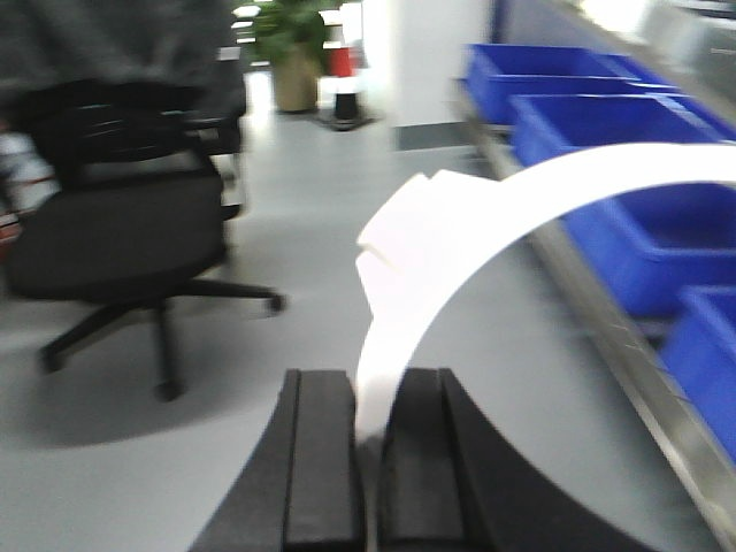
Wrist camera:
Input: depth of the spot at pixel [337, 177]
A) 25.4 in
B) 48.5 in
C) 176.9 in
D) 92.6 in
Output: D) 92.6 in
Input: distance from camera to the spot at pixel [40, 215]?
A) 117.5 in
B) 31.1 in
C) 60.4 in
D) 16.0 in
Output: C) 60.4 in
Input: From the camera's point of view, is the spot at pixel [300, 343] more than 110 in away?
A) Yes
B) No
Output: B) No
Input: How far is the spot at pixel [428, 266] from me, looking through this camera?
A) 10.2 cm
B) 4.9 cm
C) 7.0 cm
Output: A) 10.2 cm
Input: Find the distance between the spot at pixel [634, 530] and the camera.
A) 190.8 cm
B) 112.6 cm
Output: B) 112.6 cm
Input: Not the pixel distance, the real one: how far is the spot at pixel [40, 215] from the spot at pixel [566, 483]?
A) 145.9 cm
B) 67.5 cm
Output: A) 145.9 cm
